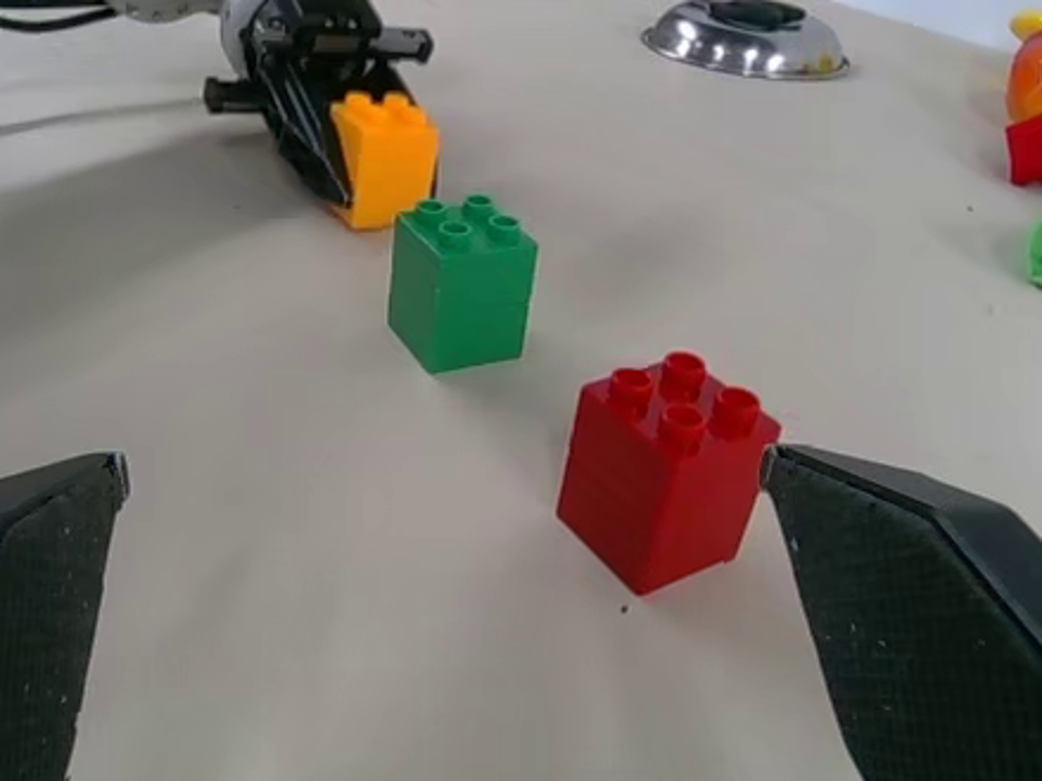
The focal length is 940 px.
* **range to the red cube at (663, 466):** 19.0 cm
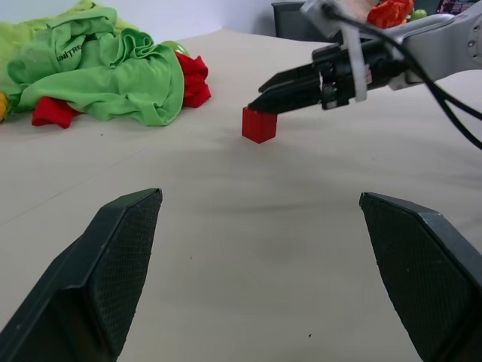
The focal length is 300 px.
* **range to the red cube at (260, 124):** 35.0 cm
